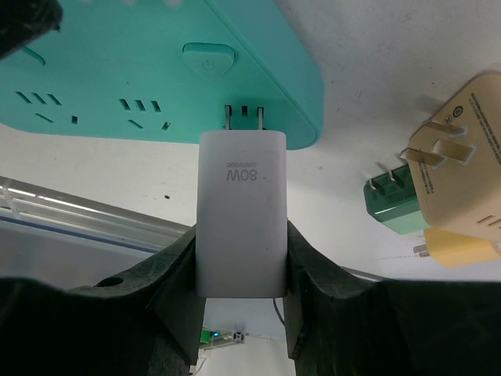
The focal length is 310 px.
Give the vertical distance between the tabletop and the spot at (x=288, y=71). 30 millimetres.
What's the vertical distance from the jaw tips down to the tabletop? 59 millimetres.
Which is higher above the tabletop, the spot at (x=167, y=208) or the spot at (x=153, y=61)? The spot at (x=153, y=61).
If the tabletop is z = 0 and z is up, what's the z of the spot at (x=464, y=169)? 41 millimetres.
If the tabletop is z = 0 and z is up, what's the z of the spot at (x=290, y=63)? 26 millimetres.
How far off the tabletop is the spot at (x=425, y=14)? 0 millimetres.
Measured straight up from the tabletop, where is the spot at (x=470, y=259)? 28 millimetres.
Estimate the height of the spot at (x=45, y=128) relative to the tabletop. 29 millimetres.
